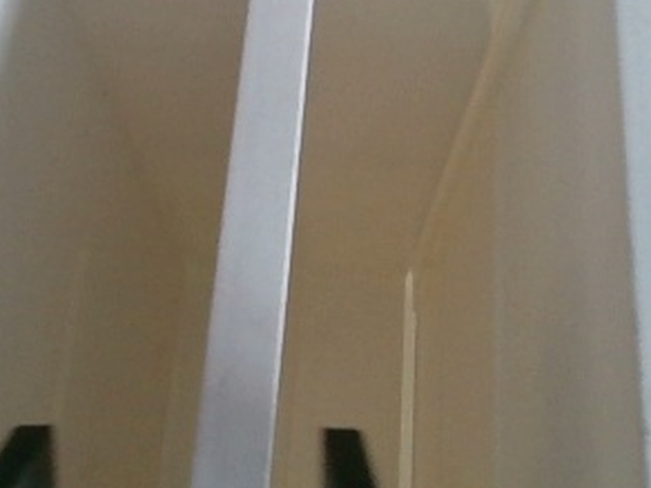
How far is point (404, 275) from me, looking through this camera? 45.1 centimeters
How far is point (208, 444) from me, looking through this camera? 13.7 centimeters
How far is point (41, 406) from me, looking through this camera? 22.5 centimeters
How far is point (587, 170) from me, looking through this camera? 17.2 centimeters
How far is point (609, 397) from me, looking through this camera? 15.0 centimeters
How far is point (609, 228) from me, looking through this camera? 15.6 centimeters
